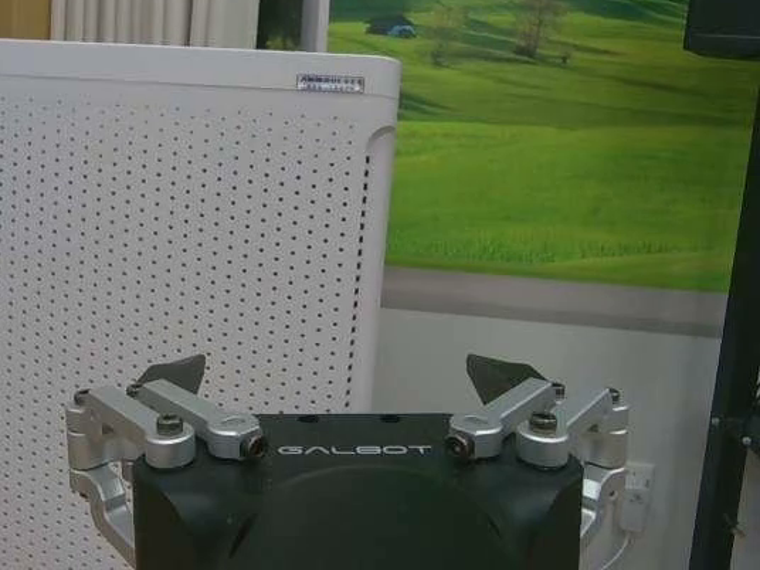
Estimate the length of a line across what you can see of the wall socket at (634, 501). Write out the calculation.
Real size: about 13.0 cm
Edge pixels: (629, 532), (642, 464)
Size in pixels = sqrt((642 - 629)^2 + (532 - 464)^2) = 69 px
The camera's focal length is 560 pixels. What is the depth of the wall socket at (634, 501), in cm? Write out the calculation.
Depth = focal length * real size / size in pixels = 560 * 13.0 / 69 = 105.5 cm
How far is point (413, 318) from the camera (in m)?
1.116
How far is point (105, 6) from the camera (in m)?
0.982
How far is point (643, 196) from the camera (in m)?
1.037
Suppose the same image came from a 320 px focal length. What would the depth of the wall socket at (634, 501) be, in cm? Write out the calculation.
Depth = focal length * real size / size in pixels = 320 * 13.0 / 69 = 60.3 cm
